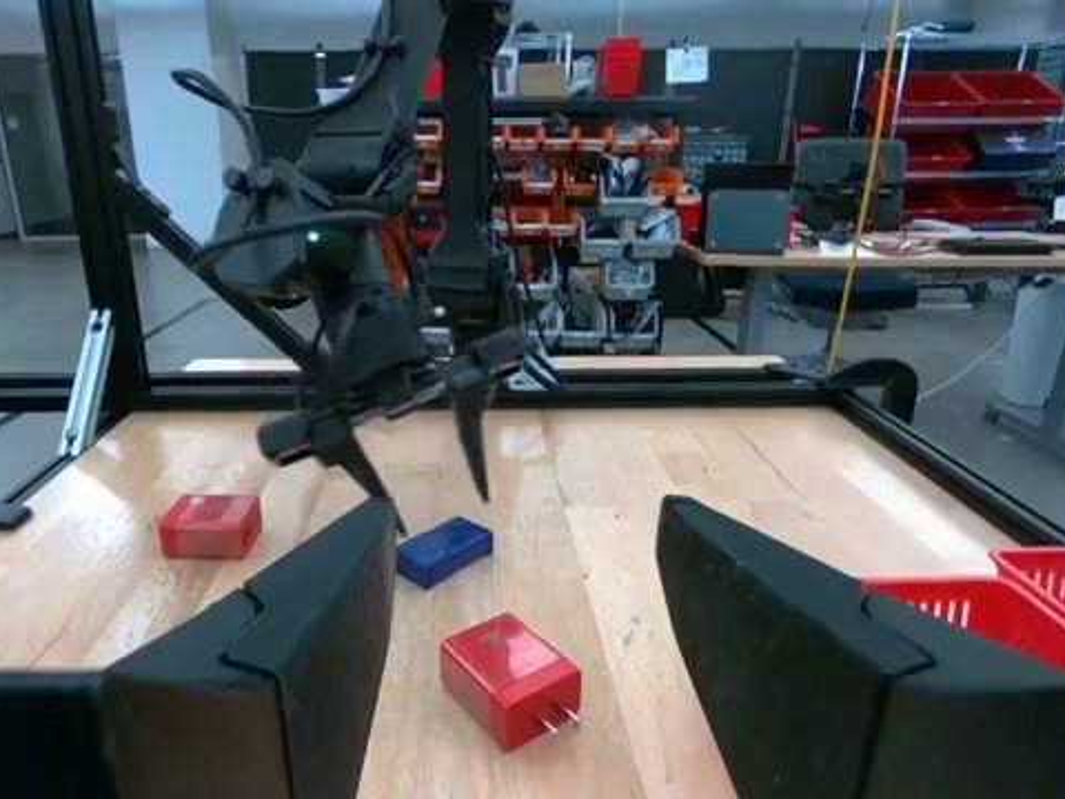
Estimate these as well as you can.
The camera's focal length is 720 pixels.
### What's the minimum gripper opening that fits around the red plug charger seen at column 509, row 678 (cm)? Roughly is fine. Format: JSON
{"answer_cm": 6}

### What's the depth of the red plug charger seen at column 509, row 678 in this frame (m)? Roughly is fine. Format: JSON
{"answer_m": 0.33}

